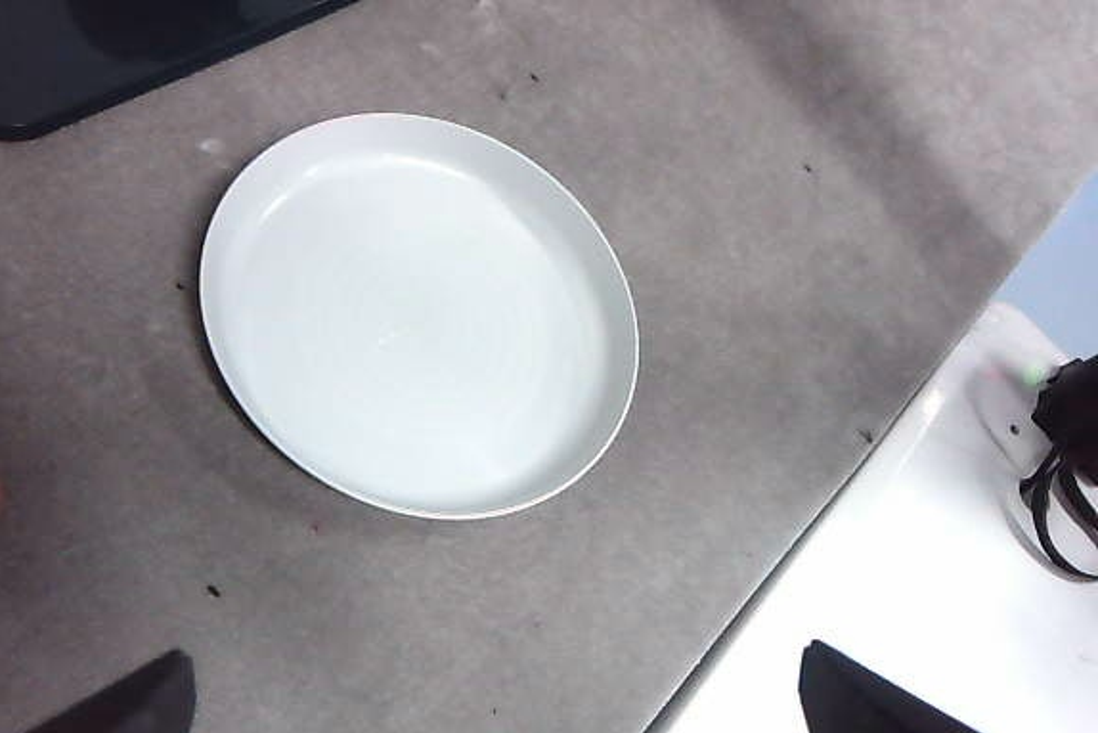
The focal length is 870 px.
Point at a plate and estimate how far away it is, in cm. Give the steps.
Pixel: (419, 318)
Edges: (208, 226), (630, 407)
Size in the image = √((630 − 208)² + (407 − 226)²) = 459 px
True size ≈ 18.8 cm
Distance = focal length × true size / size in the image = 870 × 18.8 / 459 = 35.6 cm
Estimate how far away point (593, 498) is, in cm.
37.5
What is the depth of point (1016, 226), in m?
0.54
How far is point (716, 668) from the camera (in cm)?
36.8
